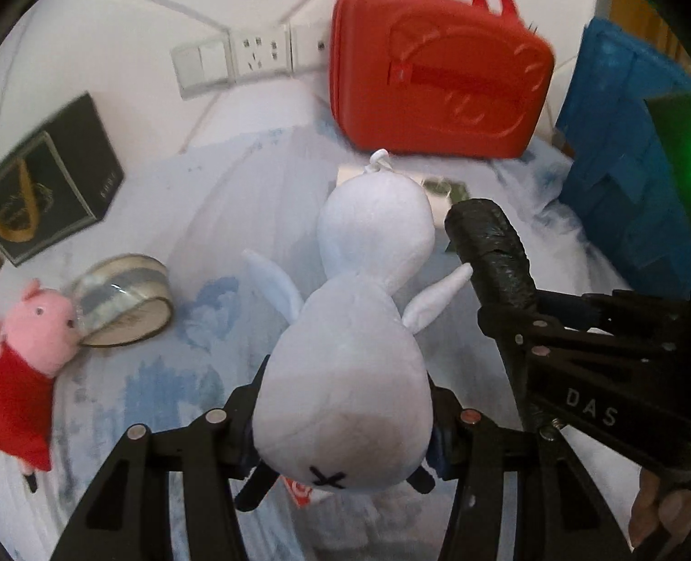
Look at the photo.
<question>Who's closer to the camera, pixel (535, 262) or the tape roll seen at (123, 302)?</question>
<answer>The tape roll seen at (123, 302).</answer>
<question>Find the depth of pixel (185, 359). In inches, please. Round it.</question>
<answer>~7 inches.</answer>
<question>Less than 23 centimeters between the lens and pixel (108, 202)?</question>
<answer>No.</answer>
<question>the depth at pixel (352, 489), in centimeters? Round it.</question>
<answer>~6 centimeters.</answer>
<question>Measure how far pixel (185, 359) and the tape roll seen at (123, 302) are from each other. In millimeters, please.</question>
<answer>~67 millimeters.</answer>
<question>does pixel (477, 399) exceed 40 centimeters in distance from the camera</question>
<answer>No.</answer>
